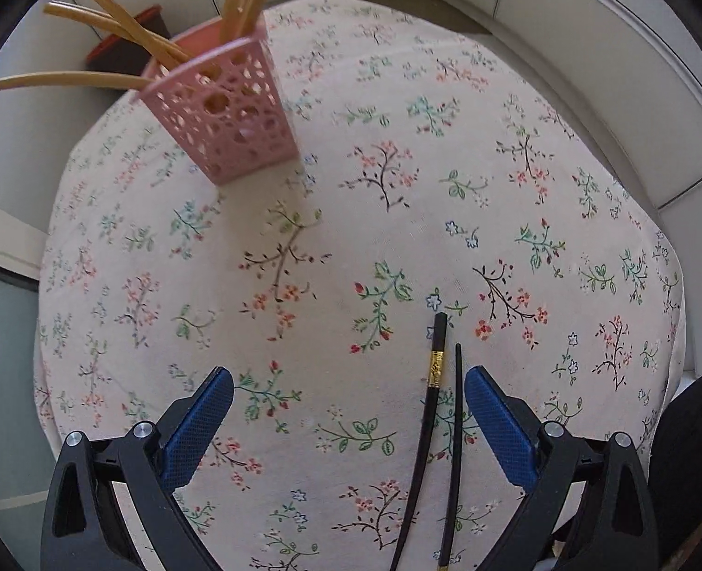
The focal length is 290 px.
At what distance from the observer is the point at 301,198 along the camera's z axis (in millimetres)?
178

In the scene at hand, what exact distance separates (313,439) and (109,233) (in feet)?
0.81

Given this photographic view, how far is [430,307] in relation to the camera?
158 mm

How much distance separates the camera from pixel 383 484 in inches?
5.36

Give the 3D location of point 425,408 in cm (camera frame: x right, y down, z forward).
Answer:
(4.1, 6.8, 14.3)

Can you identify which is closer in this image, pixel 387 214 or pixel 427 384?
pixel 427 384

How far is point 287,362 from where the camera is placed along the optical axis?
156 millimetres

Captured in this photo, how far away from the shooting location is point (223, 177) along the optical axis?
18.0 centimetres

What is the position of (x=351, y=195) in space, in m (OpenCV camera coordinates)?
(0.000, -0.057, 0.176)

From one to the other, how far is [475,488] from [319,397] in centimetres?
11.4

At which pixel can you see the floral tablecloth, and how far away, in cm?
[351, 211], 17.3 cm

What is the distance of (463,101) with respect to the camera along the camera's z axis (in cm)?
19.2

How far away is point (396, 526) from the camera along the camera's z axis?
5.04 inches

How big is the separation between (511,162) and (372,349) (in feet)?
0.56

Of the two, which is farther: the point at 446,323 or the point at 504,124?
the point at 504,124

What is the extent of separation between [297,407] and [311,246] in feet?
0.31

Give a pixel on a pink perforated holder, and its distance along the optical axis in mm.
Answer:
[229,126], 138 mm

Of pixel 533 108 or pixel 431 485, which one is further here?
pixel 533 108

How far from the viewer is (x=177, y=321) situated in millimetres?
165
